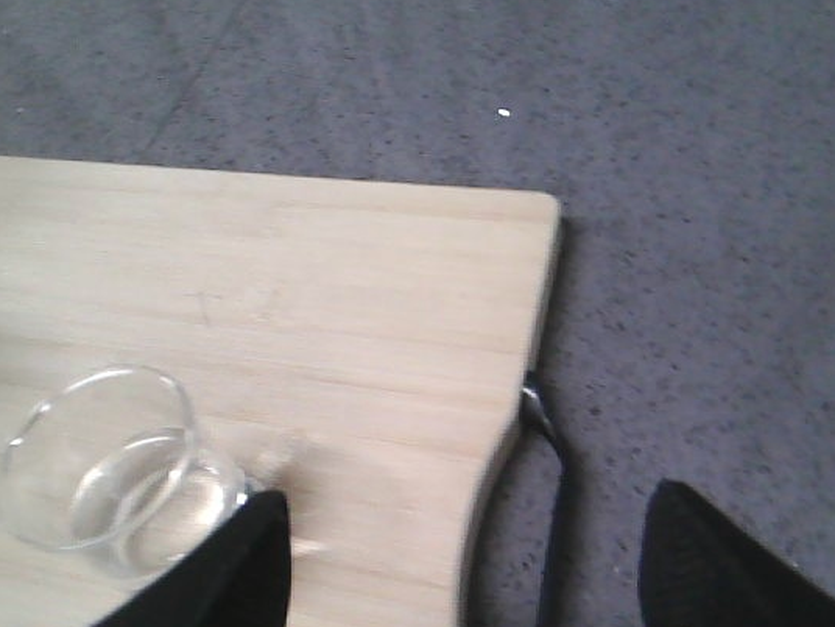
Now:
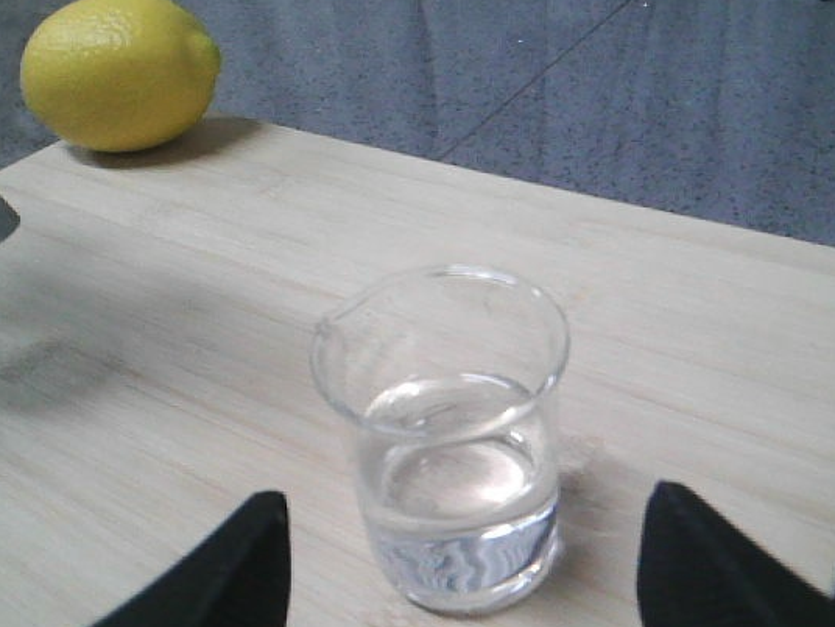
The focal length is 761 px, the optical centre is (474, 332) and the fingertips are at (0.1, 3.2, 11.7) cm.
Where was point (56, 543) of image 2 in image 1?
out of view
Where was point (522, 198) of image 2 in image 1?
[222, 192]
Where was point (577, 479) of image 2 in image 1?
[287, 472]
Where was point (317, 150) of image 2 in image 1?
[19, 177]
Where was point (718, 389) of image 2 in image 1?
[392, 357]
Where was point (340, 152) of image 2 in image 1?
[43, 174]
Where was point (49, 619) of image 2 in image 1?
out of view
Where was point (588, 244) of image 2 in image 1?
[283, 232]
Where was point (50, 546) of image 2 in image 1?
out of view
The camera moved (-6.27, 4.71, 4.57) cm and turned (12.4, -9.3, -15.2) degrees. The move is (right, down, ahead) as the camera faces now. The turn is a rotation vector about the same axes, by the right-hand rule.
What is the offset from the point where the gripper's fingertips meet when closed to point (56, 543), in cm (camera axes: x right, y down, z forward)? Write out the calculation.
Same point in image 1: out of view, so can't triangulate
Depth ≈ 18.4 cm
Right of the camera = (x - centre x) · depth / focal length = (56 - 474) · 18.4 / 761 = -10.1 cm
Down from the camera = (y - centre y) · depth / focal length = (543 - 332) · 18.4 / 761 = 5.1 cm
Offset = (right, down, depth) - fingertips = (-10.1, 5.1, 18.4) - (0.1, 3.2, 11.7) = (-10.2, 1.9, 6.7) cm
Would the fingertips close on that exact spot? no
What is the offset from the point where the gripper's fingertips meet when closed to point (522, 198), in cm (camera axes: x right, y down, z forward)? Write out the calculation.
Same point in image 1: (222, 192)
Lens distortion: small
With the camera's turn undone = (222, 192) rotated by (-12.4, 9.3, 15.2) degrees = (378, 317)
Disparity in x = 378 - 522 = -144 px
Pixels from centre = 378 - 474 = -96 px
Depth = (focal length · move right - pixels from centre · move ahead) / disparity = (761 · (-6.27) - (-96) · 4.57) / (-144) = (-4771.47 - (-438.72)) / (-144) = -4332.75 / (-144) = 30.1 cm
Right of the camera = (x - centre x) · depth / focal length = (522 - 474) · 30.1 / 761 = 1.9 cm
Down from the camera = (y - centre y) · depth / focal length = (198 - 332) · 30.1 / 761 = -5.3 cm
Offset = (right, down, depth) - fingertips = (1.9, -5.3, 30.1) - (0.1, 3.2, 11.7) = (1.8, -8.5, 18.4) cm
Would the fingertips close on that exact spot? no
